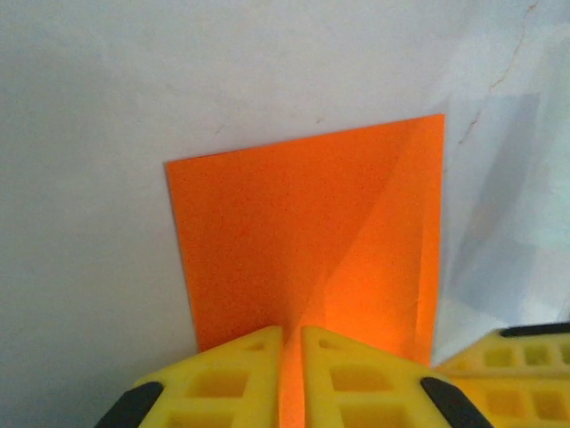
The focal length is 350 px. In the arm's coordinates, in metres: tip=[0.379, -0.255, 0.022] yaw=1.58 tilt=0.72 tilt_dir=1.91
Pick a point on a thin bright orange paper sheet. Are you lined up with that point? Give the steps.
Thin bright orange paper sheet: at (303, 241)
Spot straight below the gripper: (285, 340)
Offset right in the picture ≈ 0.005 m
Offset up in the picture ≈ 0.027 m
Picture right, in the arm's axes = (cos(yaw), sin(yaw)) = (cos(1.58), sin(1.58)) = (-0.009, 1.000)
Picture up, in the arm's axes = (-sin(yaw), cos(yaw)) = (-1.000, -0.009)
Move = offset right · picture right + offset up · picture up = 0.005 · (-0.009, 1.000) + 0.027 · (-1.000, -0.009) = (-0.027, 0.005) m
New position = tip + move = (0.379, -0.255) + (-0.027, 0.005) = (0.352, -0.250) m
Length of the move = √((-0.027)² + 0.005²) = 0.027 m
Lined up (within 0.02 m)? 0.027 ≥ 0.02, so no
